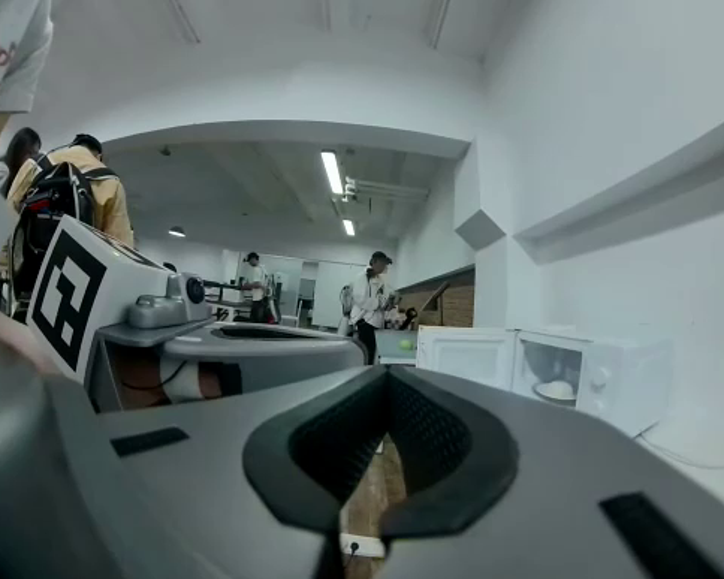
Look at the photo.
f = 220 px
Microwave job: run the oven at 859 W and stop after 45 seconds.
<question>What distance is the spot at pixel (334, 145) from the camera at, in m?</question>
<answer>It's roughly 2.80 m from the lens.</answer>
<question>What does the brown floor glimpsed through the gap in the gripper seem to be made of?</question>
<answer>It looks like wood or wood-effect planks.</answer>
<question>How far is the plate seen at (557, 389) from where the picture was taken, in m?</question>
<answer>I'd estimate 0.55 m.</answer>
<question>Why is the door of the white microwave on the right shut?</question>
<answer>It isn't shut; the microwave's door is swung wide open.</answer>
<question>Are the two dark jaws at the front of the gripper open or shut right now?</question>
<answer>They look closed, with their tips meeting at the far end.</answer>
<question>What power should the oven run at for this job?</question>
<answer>859 W</answer>
